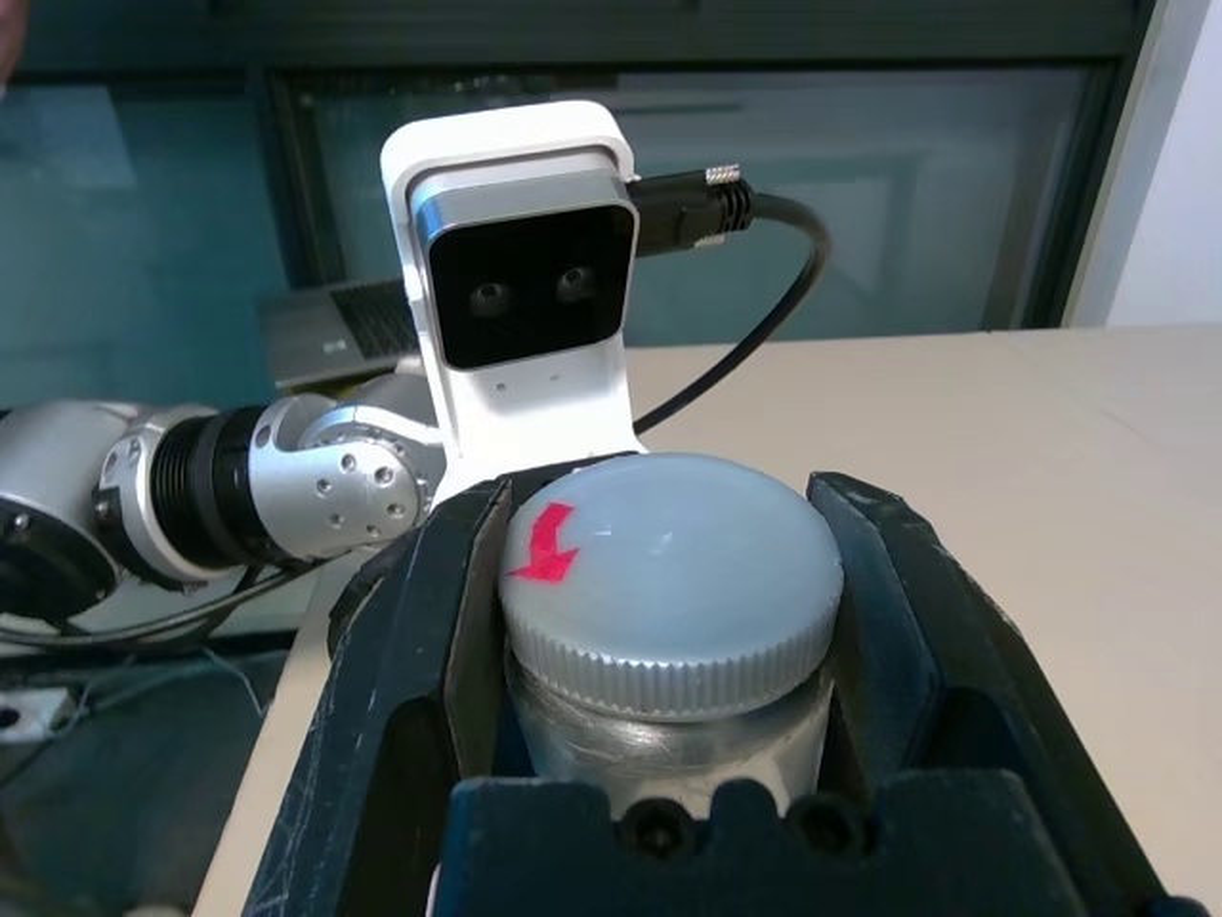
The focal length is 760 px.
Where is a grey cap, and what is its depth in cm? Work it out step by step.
Location: (673, 581)
Edge pixels: (501, 586), (841, 586)
Size in pixels = 841 − 501 = 340 px
Physical size ≈ 4.8 cm
Distance from the camera = focal length × physical size / size in pixels = 760 × 4.8 / 340 = 10.7 cm
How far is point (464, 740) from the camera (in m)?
0.085
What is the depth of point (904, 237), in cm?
142.2
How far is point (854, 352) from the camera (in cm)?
73.4
